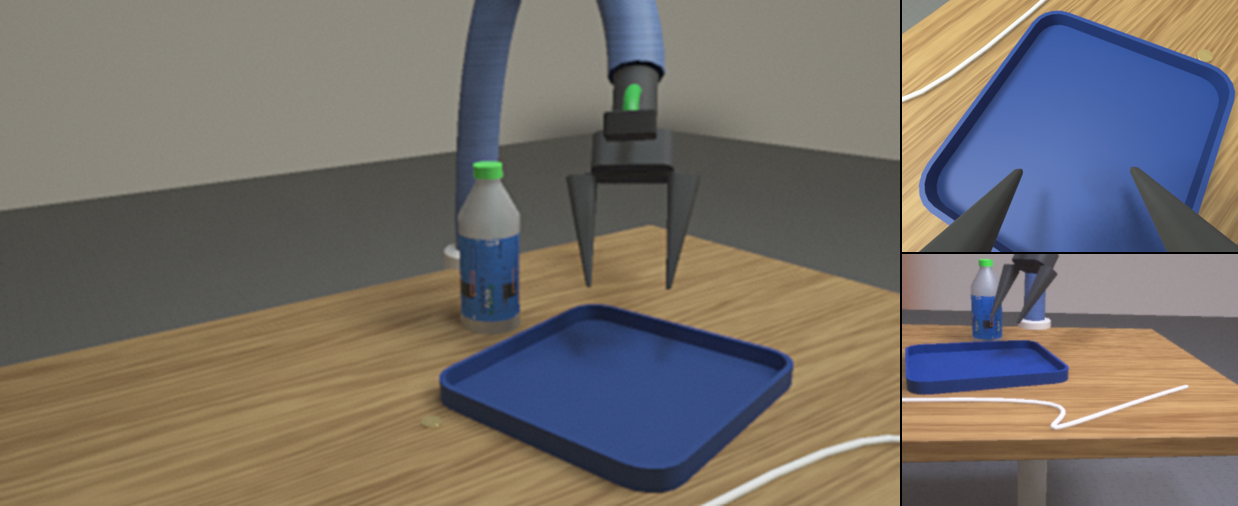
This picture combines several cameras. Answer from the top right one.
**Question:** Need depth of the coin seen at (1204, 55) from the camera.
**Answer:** 9.7 inches

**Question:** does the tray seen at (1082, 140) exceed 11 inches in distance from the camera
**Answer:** no

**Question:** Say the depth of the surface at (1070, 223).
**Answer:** 7.6 inches

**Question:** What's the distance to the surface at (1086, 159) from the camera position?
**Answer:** 8.3 inches

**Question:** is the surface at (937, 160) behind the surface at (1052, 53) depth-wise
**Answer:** no

